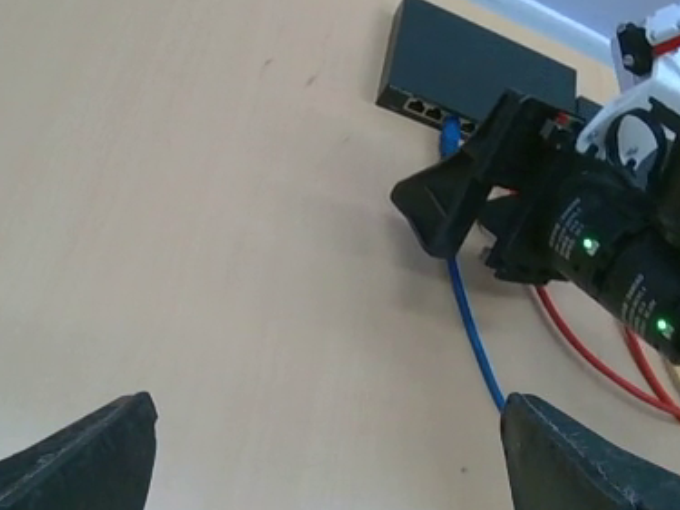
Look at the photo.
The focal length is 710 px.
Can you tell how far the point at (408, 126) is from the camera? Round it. 0.54 metres
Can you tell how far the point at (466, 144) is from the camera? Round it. 0.40 metres
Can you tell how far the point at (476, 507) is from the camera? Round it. 0.41 metres
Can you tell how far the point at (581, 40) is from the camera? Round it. 0.66 metres
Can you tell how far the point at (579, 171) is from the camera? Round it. 0.38 metres
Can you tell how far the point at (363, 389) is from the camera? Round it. 0.42 metres
